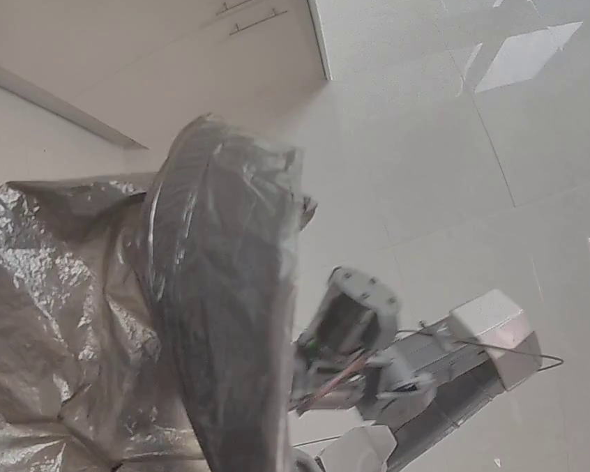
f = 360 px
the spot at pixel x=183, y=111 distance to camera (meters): 1.079
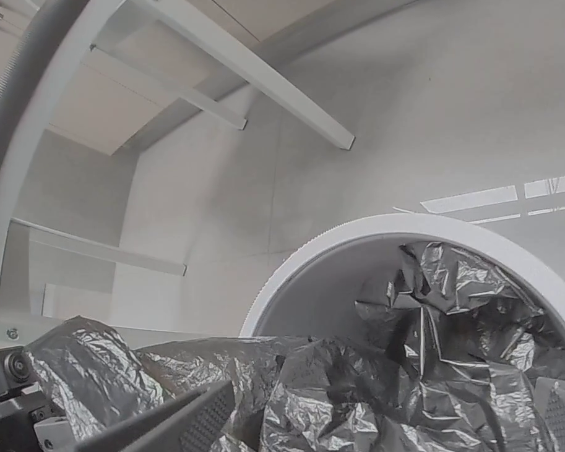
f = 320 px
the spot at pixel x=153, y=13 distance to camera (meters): 0.296
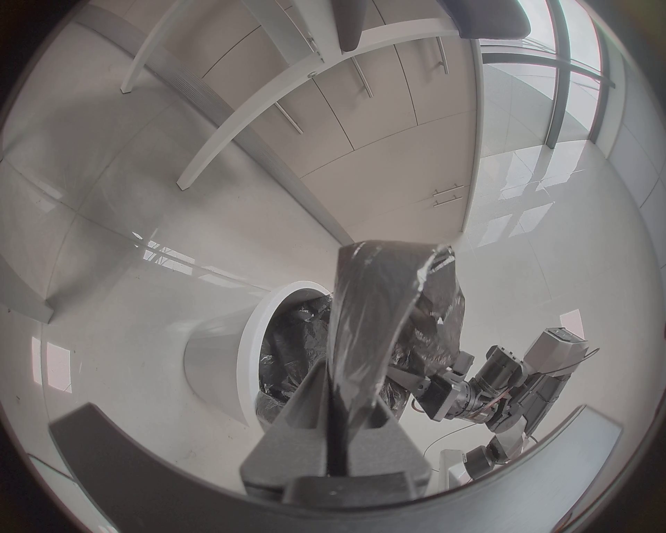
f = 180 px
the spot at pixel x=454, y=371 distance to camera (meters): 0.201
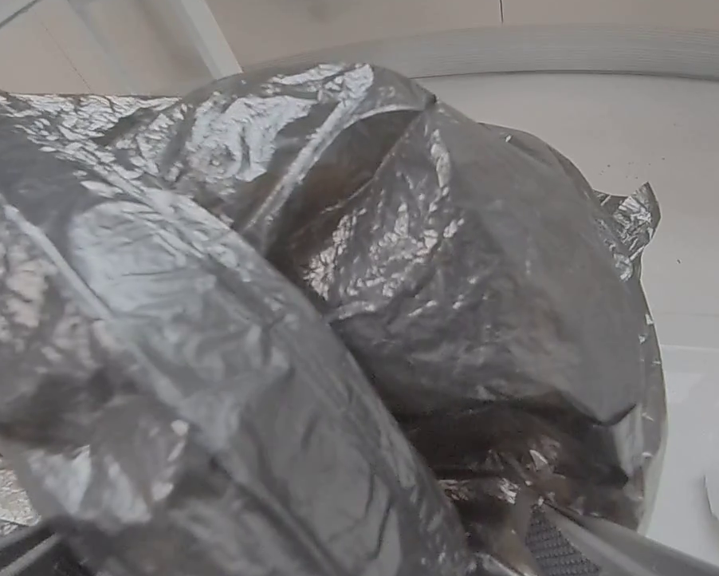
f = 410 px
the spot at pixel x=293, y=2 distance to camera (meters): 0.559
